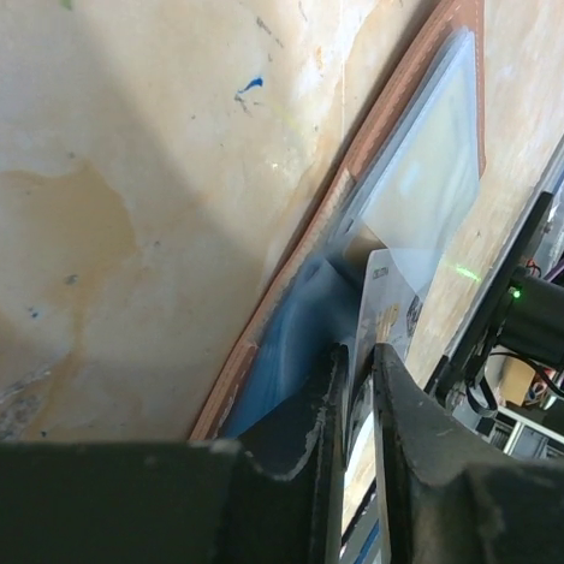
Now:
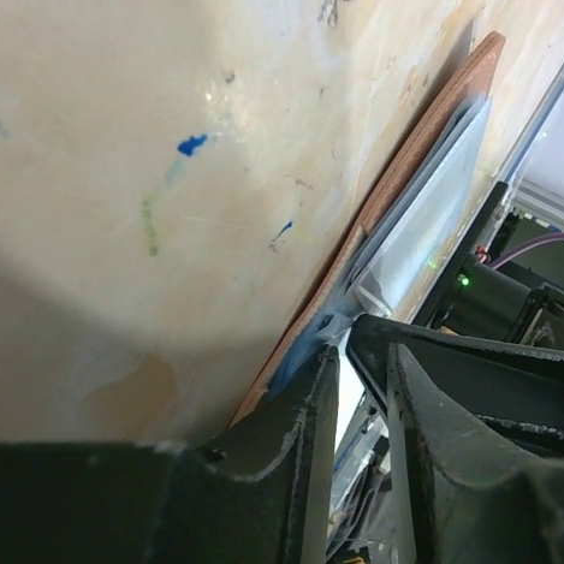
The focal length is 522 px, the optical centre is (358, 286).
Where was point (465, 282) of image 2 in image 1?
[517, 294]
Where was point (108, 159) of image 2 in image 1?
out of view
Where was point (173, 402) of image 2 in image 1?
[136, 264]
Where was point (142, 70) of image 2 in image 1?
out of view
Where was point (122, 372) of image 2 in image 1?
[50, 169]
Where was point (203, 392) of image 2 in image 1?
[178, 274]
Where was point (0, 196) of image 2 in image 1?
out of view
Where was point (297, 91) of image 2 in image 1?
out of view
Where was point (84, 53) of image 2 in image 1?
out of view
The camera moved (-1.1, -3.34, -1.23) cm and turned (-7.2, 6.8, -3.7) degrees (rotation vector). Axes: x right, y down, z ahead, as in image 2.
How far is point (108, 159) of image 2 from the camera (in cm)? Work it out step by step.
Same point in image 1: out of view, so can't triangulate
Depth by eye ≈ 4.4 cm
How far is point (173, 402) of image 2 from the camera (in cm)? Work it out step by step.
Same point in image 1: (136, 264)
Lens distortion: small
Corrected for the turn = (136, 264) rotated by (7.2, -6.8, 3.7) degrees = (59, 177)
Parallax in y = 177 - 402 = -225 px
Pixels from centre = 177 - 286 = -109 px
Depth = (focal length × move down - pixels from centre × move ahead) / parallax = (522 × (-3.34) - (-109) × (-1.23)) / (-225) = (-1743.48 - 134.07) / (-225) = -1877.55 / (-225) = 8.3 cm
